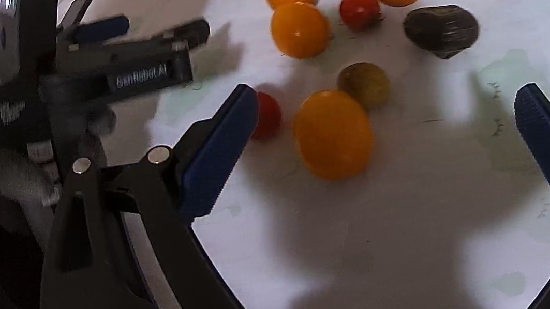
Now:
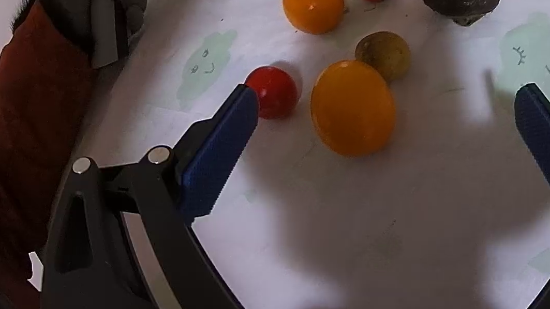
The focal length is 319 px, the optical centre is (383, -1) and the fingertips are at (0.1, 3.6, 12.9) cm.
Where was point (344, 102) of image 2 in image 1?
[325, 127]
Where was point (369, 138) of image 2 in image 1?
[348, 162]
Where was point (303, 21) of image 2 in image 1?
[289, 47]
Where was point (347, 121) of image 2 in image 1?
[328, 145]
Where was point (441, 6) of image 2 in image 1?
[421, 41]
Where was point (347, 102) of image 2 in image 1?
[328, 130]
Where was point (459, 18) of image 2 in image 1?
[438, 52]
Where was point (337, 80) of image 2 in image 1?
[319, 107]
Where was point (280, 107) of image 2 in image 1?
[265, 129]
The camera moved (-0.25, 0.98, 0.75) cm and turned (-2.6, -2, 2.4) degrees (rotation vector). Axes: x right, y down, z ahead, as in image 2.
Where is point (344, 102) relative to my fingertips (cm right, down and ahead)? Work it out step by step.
Match in image 1: (325, 127)
Lens distortion: too large to triangulate
Depth ≈ 12.5 cm
Right of the camera ≈ -1.6 cm
Down from the camera ≈ 4.2 cm
From the fingertips = (right, down, depth) − fingertips = (-1.6, 4.2, 12.5) − (0.1, 3.6, 12.9) = (-1.7, 0.6, -0.4) cm
Is that point where the fingertips would close? yes
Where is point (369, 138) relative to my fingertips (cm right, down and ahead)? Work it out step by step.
Match in image 1: (348, 162)
Lens distortion: too large to triangulate
Depth ≈ 12.0 cm
Right of the camera ≈ -0.5 cm
Down from the camera ≈ 5.7 cm
From the fingertips = (right, down, depth) − fingertips = (-0.5, 5.7, 12.0) − (0.1, 3.6, 12.9) = (-0.6, 2.1, -0.9) cm
Is that point where the fingertips would close? maybe
